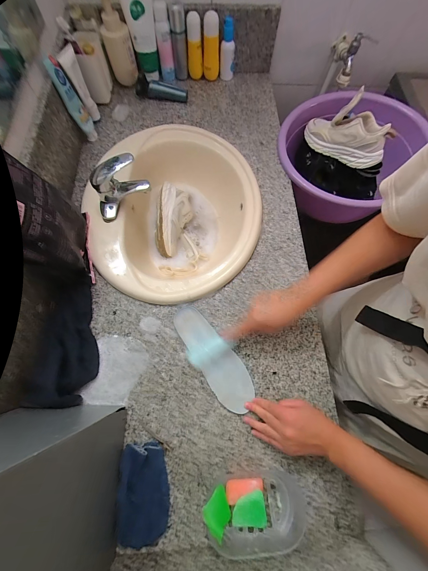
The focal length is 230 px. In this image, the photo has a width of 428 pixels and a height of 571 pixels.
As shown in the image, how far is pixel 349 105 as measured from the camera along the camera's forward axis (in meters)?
0.624

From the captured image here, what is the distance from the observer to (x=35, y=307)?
0.450m

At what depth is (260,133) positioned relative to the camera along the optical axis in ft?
2.308

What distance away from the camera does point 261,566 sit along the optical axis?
343 millimetres

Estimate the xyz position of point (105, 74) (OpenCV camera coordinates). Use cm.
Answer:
(-33.6, -65.2, 71.4)

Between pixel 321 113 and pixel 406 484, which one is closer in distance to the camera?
pixel 406 484

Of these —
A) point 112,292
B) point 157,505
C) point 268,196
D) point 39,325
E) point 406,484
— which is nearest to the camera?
point 406,484

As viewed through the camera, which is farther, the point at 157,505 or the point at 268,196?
the point at 268,196

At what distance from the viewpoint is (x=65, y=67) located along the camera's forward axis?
1.887 ft

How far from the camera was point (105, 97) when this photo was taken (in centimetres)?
73.3

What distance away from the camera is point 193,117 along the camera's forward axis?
0.734 m

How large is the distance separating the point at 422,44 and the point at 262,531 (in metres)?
1.485

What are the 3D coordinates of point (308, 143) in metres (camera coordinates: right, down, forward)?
(0.302, -0.451, 0.735)

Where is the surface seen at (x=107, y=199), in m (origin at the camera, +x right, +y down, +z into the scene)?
(-0.259, -0.208, 0.559)

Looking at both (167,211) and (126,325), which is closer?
(126,325)

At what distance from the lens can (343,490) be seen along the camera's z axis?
1.368 ft

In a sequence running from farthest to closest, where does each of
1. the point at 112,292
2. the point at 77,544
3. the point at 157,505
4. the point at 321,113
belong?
the point at 321,113
the point at 112,292
the point at 157,505
the point at 77,544

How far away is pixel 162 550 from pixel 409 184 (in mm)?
660

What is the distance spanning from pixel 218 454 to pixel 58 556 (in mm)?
261

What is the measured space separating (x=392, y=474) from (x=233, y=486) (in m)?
0.232

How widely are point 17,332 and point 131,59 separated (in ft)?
2.763

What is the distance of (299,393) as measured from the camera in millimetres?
467

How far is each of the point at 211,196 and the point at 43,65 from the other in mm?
482
